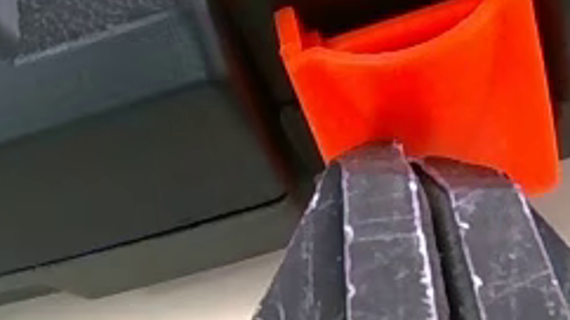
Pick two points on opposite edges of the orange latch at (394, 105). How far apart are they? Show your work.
Real size ≈ 2.7 cm
Opposite edges: (312, 132), (545, 56)
Size in the image = √((545 - 312)² + (132 - 56)²) = 245 px
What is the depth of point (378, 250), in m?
0.074
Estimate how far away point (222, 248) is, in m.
0.138
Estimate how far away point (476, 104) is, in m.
0.099
